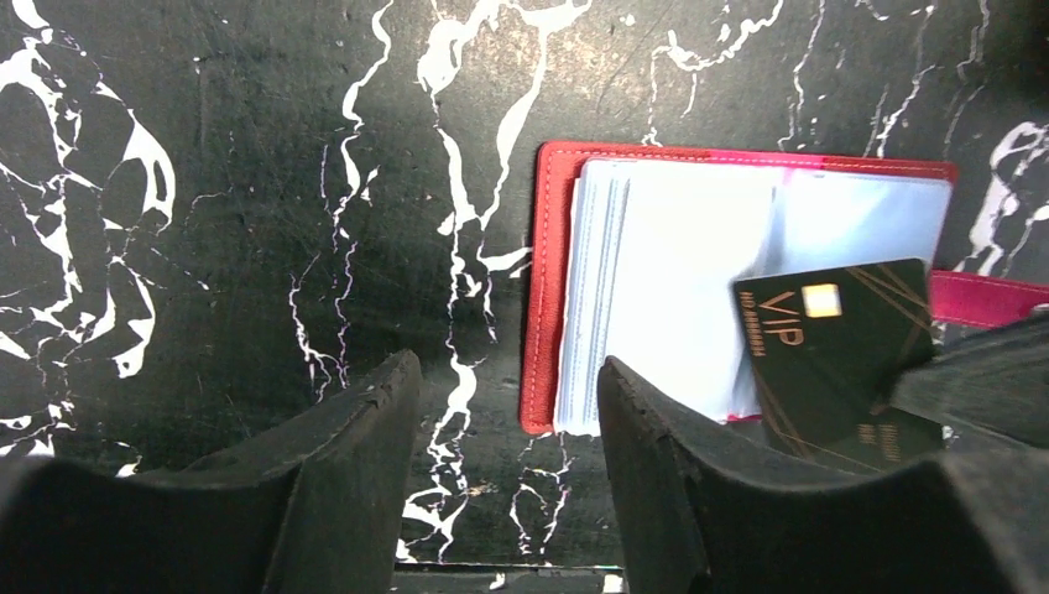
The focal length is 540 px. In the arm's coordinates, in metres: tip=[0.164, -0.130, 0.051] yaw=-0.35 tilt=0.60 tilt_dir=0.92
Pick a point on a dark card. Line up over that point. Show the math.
Dark card: pixel (835, 322)
Spot straight below the gripper: (485, 321)
Offset right in the image: about 0.106 m
Offset up in the image: about 0.006 m
Image right, in the arm's axes = (cos(yaw), sin(yaw)) = (cos(-0.35), sin(-0.35)) = (0.939, -0.343)
Image up, in the arm's axes = (-sin(yaw), cos(yaw)) = (0.343, 0.939)
Move = offset right * image right + offset up * image up = 0.106 * (0.939, -0.343) + 0.006 * (0.343, 0.939) = (0.102, -0.031) m
Target = tip + move = (0.164, -0.130) + (0.102, -0.031) = (0.266, -0.161) m
Distance to move = sqrt(0.102^2 + (-0.031)^2) = 0.107 m
Lined up to begin with (within 0.02 m)? 0.107 >= 0.02, so no
